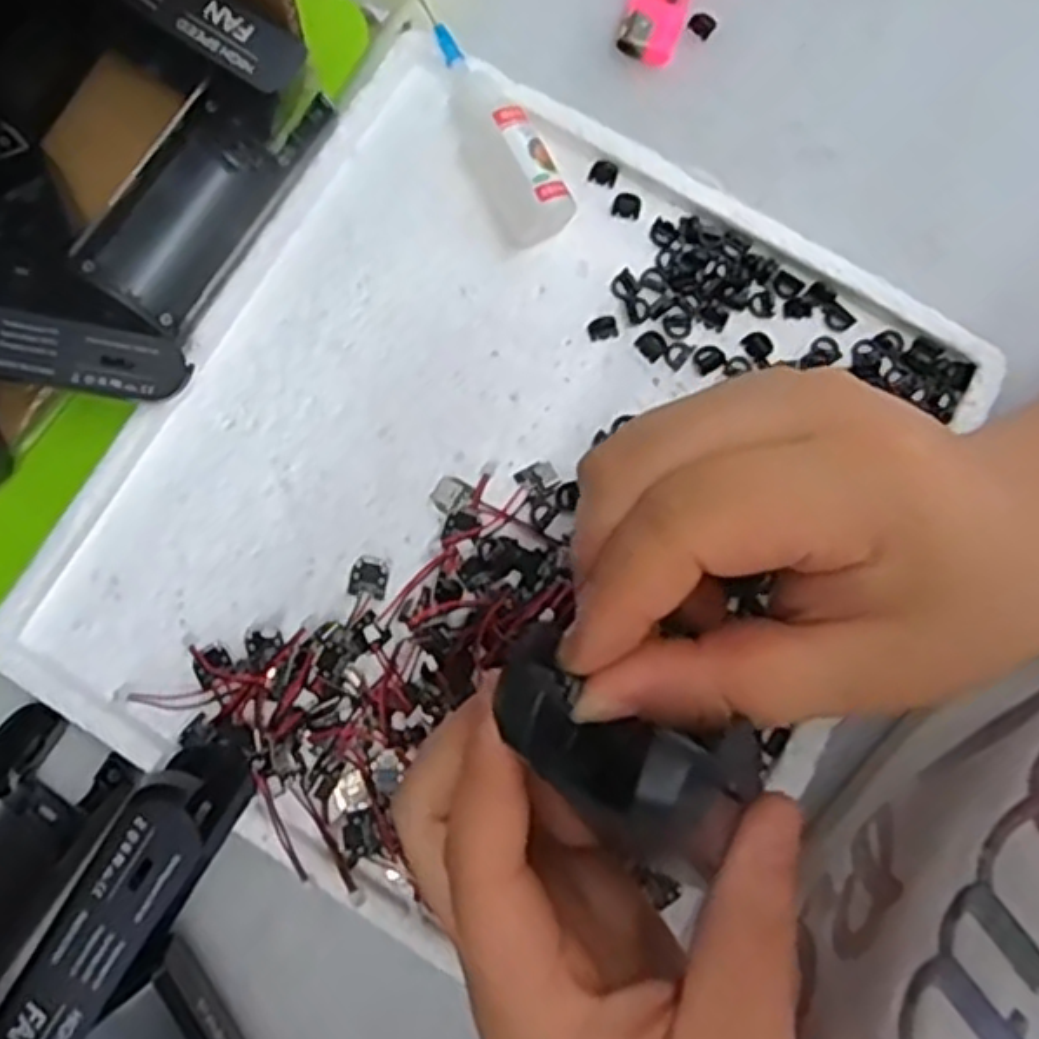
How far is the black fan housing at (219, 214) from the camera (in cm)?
34.2
